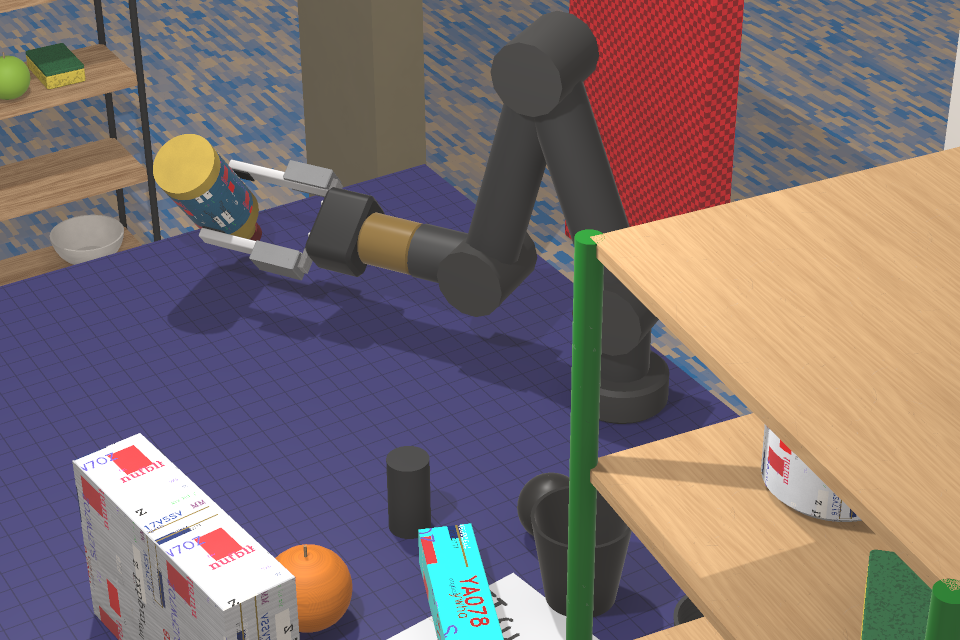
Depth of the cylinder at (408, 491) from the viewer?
~1.65 m

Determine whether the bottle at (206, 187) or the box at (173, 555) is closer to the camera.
the box

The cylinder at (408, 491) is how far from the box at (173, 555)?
~0.28 m

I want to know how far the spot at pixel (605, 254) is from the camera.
~1.12 m

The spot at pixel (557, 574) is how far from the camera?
~1.56 m

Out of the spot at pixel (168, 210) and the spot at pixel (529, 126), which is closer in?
the spot at pixel (529, 126)

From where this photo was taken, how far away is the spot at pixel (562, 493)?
~1.60 m

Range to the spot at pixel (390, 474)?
~1.65 m

